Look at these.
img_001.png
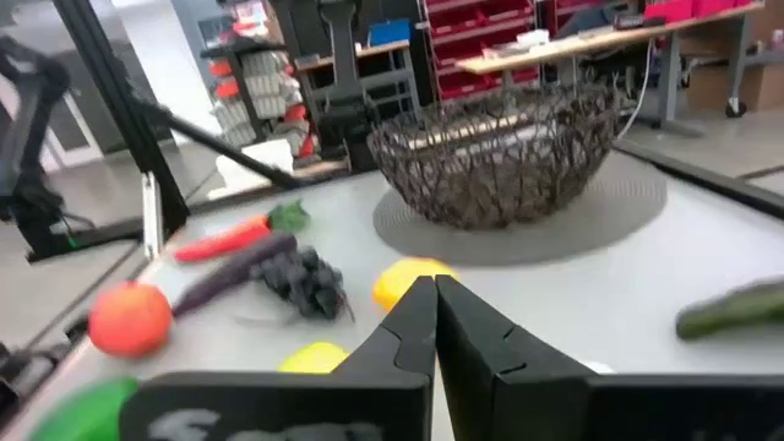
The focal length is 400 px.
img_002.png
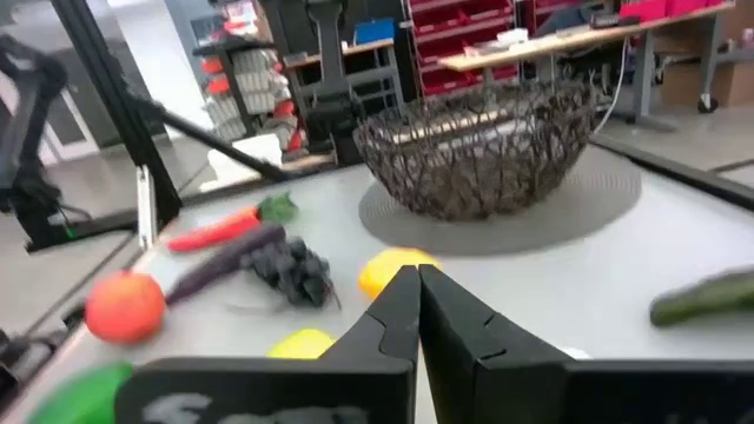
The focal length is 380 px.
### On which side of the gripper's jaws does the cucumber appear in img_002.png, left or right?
Right

